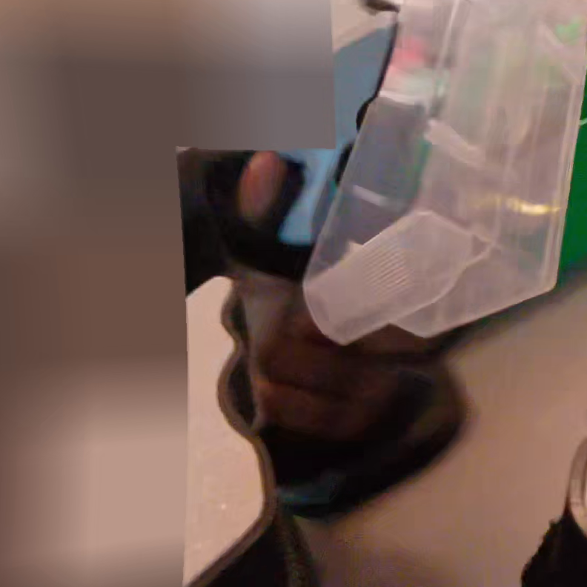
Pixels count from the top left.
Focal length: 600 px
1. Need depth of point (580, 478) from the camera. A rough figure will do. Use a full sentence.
Seen from the camera, point (580, 478) lies at a depth of 7 cm.
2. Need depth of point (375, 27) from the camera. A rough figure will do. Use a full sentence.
Seen from the camera, point (375, 27) lies at a depth of 15 cm.
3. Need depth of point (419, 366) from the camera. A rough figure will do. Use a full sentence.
Seen from the camera, point (419, 366) lies at a depth of 37 cm.
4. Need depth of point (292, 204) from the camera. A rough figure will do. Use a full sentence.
Seen from the camera, point (292, 204) lies at a depth of 19 cm.
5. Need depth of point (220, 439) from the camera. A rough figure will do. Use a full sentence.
Seen from the camera, point (220, 439) lies at a depth of 9 cm.
